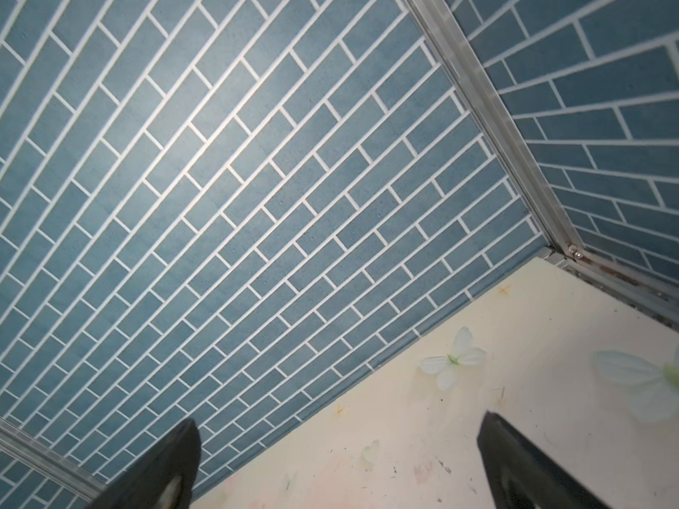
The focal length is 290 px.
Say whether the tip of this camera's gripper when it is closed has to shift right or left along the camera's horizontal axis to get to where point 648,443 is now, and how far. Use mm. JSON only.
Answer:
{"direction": "right", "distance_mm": 275}

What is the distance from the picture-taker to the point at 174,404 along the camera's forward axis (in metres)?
0.655

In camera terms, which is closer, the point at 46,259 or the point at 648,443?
the point at 648,443

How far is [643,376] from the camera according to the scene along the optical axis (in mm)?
286

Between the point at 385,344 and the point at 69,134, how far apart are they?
663 millimetres

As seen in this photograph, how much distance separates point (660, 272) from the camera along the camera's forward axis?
371 mm

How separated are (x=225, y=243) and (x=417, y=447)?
44.3 centimetres

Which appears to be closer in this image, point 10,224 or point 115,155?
point 115,155

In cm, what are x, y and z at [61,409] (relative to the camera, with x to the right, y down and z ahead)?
(-66.7, 34.8, 66.2)

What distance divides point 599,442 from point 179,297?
0.648 meters

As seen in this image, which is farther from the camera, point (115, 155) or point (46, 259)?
point (46, 259)

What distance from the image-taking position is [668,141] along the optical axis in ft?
0.822

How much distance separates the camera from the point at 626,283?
394 millimetres

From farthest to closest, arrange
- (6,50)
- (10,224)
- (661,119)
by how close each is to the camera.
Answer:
1. (10,224)
2. (6,50)
3. (661,119)

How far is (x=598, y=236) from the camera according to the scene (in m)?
0.442

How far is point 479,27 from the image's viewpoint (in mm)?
368

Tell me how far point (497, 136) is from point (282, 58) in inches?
13.68

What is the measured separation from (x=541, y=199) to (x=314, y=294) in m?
0.420

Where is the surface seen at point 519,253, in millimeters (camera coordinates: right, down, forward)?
(331, 0, 535)

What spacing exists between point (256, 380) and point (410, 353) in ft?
1.129

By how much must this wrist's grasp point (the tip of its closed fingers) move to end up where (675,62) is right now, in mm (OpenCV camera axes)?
(239, -182, 119)

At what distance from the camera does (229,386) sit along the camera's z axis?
0.636m

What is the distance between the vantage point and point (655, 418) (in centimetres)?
25.7

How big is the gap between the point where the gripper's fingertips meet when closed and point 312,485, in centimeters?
50.2

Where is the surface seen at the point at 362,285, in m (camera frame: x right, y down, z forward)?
(0.045, 0.059, 0.556)

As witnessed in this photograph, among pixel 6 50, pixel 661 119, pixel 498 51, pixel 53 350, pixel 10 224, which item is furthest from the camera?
pixel 53 350

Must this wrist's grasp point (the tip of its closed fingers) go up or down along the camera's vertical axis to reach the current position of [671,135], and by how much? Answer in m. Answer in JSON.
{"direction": "up", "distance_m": 0.147}
